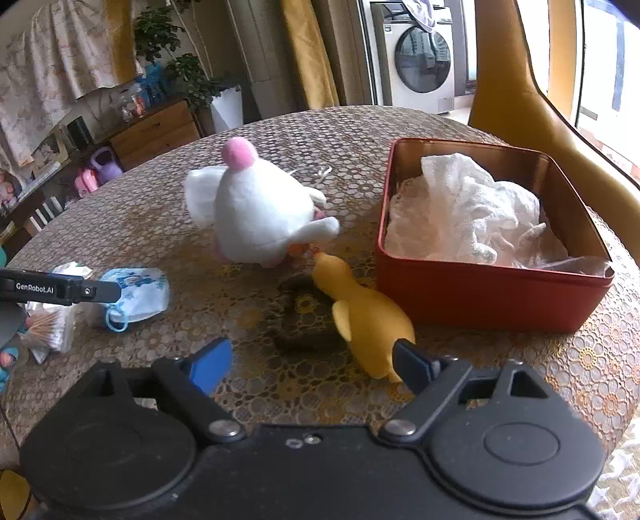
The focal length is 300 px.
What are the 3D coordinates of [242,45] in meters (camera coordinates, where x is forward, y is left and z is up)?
(1.351, 0.431, 1.363)

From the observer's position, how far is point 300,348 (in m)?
0.223

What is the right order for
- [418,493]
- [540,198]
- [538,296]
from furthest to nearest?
1. [540,198]
2. [538,296]
3. [418,493]

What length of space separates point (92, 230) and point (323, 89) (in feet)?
4.821

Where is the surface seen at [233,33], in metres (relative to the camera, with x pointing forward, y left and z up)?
(1.345, 0.506, 1.492)

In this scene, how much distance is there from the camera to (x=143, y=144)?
56.74 inches

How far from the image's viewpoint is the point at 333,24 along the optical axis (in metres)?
1.165

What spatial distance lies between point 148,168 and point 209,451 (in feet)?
2.376

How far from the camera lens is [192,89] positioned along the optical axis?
142.0 cm

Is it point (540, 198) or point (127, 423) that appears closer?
point (127, 423)

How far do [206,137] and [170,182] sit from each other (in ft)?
0.680

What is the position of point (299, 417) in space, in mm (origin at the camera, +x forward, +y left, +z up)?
(186, 11, -97)

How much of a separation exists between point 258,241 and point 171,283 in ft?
0.433

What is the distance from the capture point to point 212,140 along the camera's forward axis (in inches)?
23.99

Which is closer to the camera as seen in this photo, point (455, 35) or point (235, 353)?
point (235, 353)

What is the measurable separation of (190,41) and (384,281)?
1.954 m

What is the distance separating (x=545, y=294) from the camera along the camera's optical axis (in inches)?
6.08

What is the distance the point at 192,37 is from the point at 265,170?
182.7 centimetres

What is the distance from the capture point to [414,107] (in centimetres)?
167.8

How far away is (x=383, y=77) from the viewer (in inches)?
58.05

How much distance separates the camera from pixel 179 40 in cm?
124.1

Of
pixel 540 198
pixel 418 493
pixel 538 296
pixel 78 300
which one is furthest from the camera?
pixel 540 198

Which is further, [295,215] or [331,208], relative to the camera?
[331,208]
